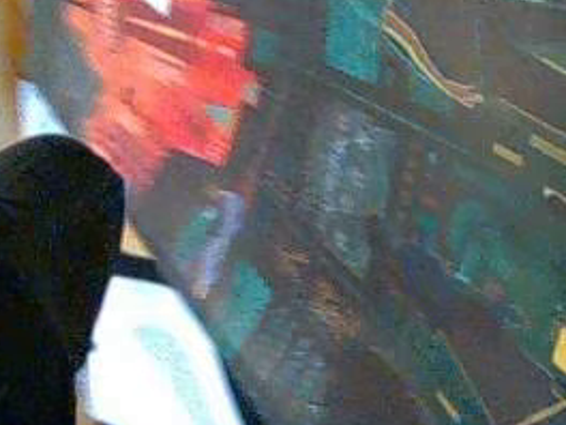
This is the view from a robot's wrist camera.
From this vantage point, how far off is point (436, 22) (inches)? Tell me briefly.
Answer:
Measured from the camera, point (436, 22) is 4.3 inches away.
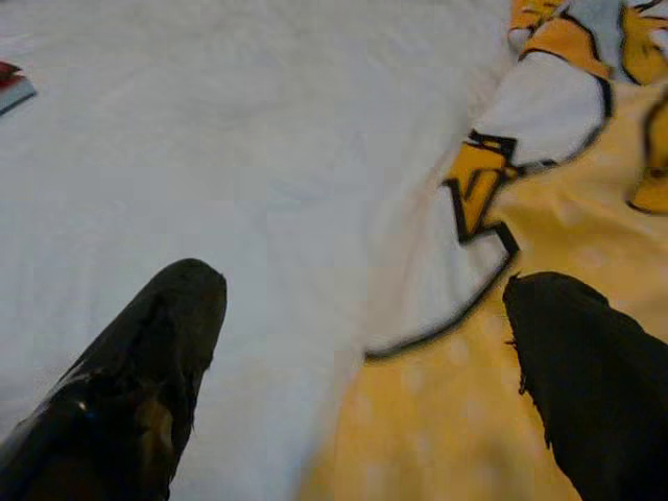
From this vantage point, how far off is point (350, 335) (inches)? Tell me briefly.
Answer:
Measured from the camera, point (350, 335) is 8.7 inches away.
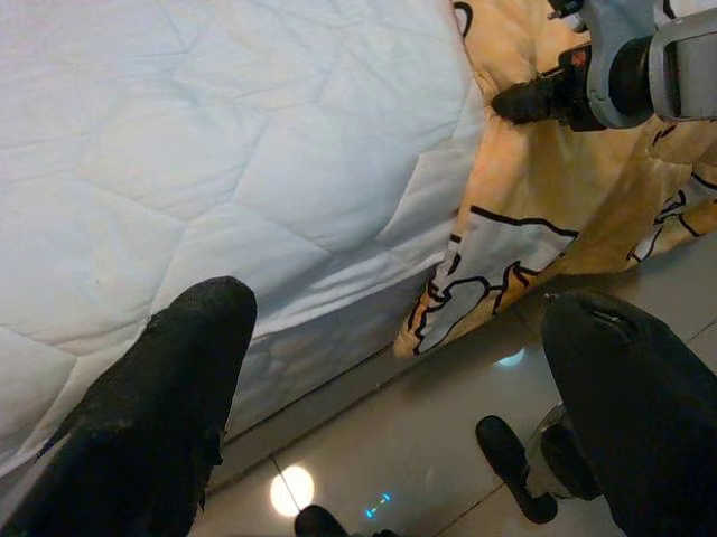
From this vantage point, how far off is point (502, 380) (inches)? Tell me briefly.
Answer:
Measured from the camera, point (502, 380) is 33.9 inches away.
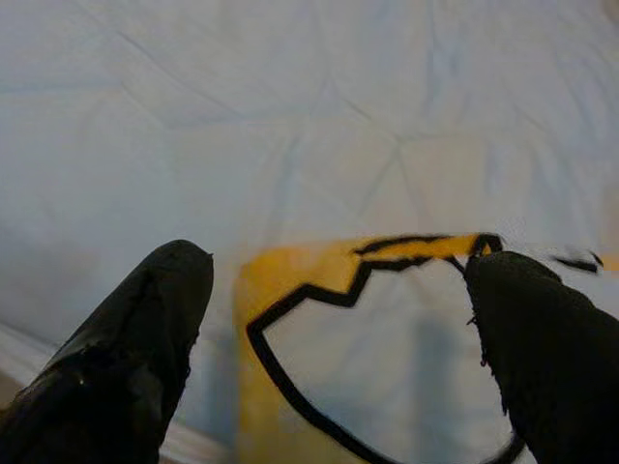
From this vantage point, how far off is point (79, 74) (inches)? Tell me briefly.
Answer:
Measured from the camera, point (79, 74) is 6.9 inches away.
